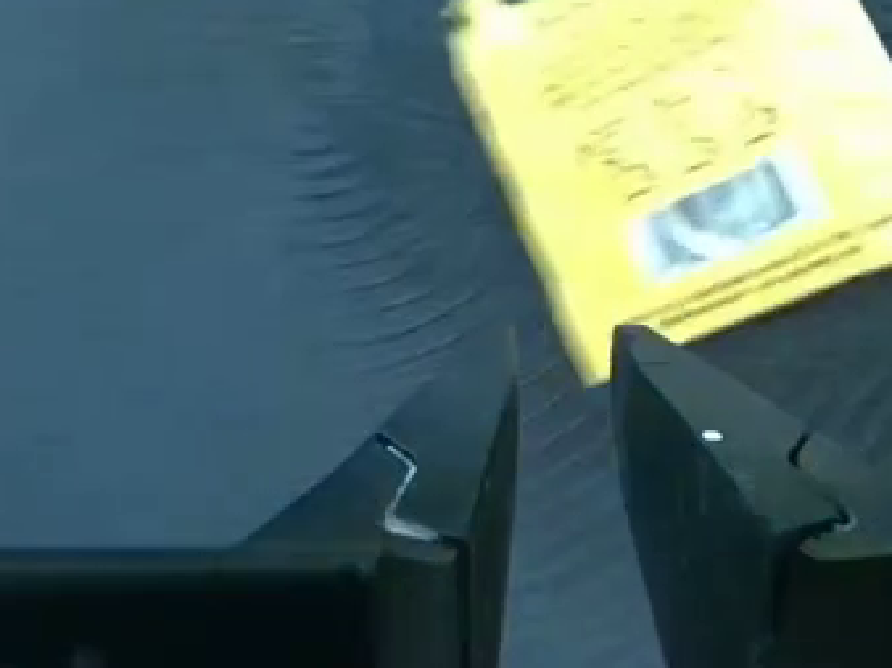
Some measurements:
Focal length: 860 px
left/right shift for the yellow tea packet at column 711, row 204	2.5 centimeters right
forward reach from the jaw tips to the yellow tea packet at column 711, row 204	4.1 centimeters
